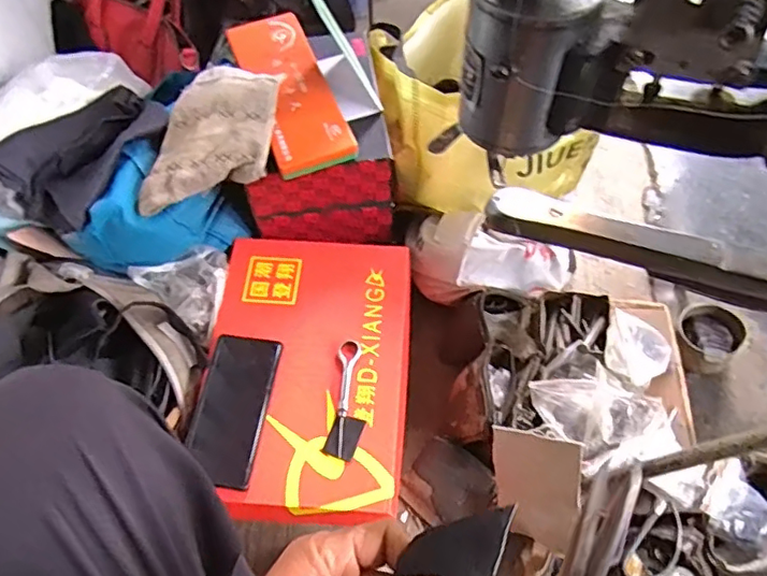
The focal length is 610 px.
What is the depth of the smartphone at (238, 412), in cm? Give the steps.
Opposite edges: (252, 338), (215, 486)
Physical size across the line of sight ≈ 16.4 cm
Apparent size = √((252 − 215)² + (486 − 338)²) = 153 px
Distance from the camera = focal length × physical size / apparent size = 610 × 16.4 / 153 = 65.4 cm
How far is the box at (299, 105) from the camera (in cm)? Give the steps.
Opposite edges: (263, 19), (323, 169)
Physical size across the line of sight ≈ 18.8 cm
Apparent size = √((323 − 263)² + (169 − 19)²) = 162 px
Distance from the camera = focal length × physical size / apparent size = 610 × 18.8 / 162 = 70.8 cm
